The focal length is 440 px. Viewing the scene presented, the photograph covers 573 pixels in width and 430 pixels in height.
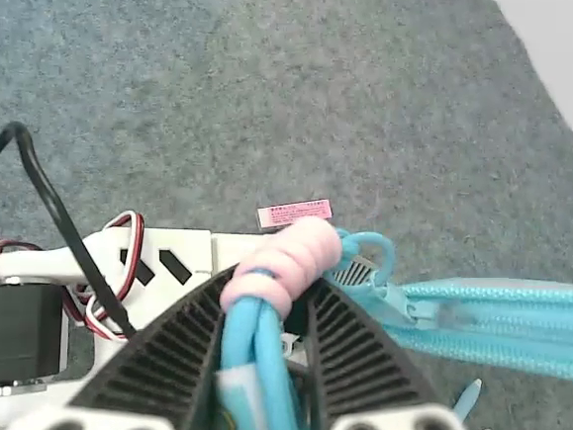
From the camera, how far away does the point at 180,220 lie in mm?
363

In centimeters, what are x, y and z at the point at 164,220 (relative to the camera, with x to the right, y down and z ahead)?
(-9.7, 0.5, 36.0)

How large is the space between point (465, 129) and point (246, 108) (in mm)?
226

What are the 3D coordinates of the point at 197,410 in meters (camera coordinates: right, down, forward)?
(-0.017, 0.037, 0.085)

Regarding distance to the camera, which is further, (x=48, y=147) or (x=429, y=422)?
(x=48, y=147)

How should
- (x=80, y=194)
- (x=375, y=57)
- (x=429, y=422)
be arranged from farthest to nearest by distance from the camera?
(x=375, y=57) > (x=80, y=194) > (x=429, y=422)

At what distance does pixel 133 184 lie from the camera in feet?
1.20

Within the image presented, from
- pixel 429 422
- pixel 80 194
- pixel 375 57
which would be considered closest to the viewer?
pixel 429 422

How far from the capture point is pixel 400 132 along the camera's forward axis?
0.43 metres

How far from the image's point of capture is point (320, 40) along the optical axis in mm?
432

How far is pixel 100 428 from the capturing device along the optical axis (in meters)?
0.07

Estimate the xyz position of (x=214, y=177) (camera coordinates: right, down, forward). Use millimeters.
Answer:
(-61, -32, 375)

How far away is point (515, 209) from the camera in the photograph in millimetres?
441

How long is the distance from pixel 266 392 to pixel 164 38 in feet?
1.23

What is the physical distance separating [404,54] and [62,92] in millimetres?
322

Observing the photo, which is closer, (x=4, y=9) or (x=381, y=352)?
(x=381, y=352)

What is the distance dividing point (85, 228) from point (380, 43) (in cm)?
32.5

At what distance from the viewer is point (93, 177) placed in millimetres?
364

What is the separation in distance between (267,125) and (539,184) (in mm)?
290

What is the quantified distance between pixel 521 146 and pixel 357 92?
7.37 inches

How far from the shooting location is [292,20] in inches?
17.05

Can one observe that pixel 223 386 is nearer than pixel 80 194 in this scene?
Yes

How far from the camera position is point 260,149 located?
38.9cm
